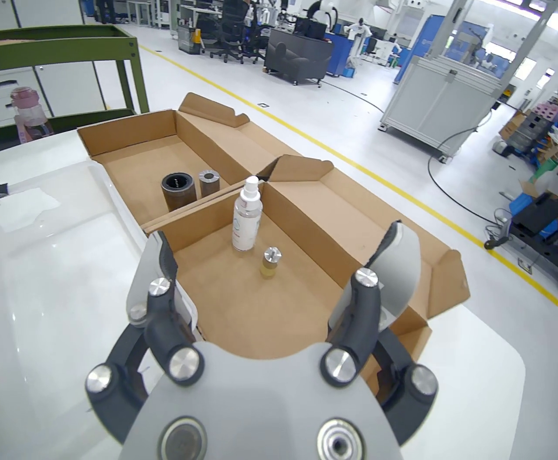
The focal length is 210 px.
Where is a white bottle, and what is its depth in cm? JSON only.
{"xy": [249, 206], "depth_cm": 28.1}
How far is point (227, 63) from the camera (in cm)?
356.8
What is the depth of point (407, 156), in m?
2.233
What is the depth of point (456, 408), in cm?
24.6
